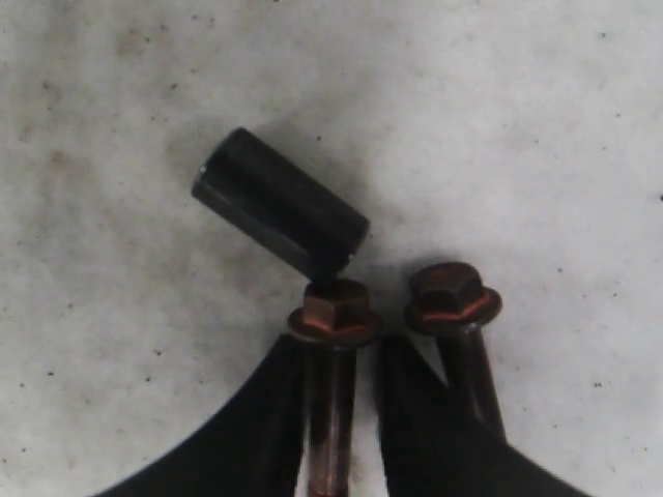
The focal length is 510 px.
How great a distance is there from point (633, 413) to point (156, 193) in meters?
0.123

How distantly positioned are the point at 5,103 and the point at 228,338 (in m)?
0.071

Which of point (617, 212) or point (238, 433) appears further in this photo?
point (617, 212)

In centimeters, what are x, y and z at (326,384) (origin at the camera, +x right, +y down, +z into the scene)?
(-0.1, 3.4, 11.0)

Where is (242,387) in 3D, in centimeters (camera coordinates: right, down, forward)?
(-1.6, 2.8, 8.9)

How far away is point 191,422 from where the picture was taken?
0.124 meters

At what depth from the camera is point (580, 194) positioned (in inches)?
4.53

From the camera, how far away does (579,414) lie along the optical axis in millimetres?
124

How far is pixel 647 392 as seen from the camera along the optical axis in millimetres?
123

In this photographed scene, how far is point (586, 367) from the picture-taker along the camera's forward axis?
12.2 centimetres

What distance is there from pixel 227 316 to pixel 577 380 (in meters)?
0.084

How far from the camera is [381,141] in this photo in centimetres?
11.3

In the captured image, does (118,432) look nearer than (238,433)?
No

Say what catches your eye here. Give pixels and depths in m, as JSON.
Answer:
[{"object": "black sleeve", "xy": [282, 217], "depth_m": 0.101}, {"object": "copper-coloured bolt", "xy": [334, 316], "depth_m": 0.104}]

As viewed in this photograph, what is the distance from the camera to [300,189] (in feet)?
0.336

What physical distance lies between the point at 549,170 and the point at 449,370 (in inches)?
1.94

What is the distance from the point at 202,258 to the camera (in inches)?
4.62
